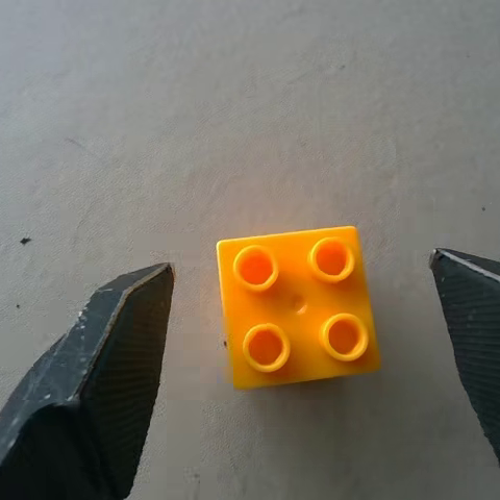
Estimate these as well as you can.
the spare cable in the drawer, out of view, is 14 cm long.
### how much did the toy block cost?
can't tell from the photo

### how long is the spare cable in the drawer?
14 cm

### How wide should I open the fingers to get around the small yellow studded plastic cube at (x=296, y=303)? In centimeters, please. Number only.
3.3

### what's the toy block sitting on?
the block is on a plain grey surface.

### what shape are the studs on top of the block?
round, hollow rings

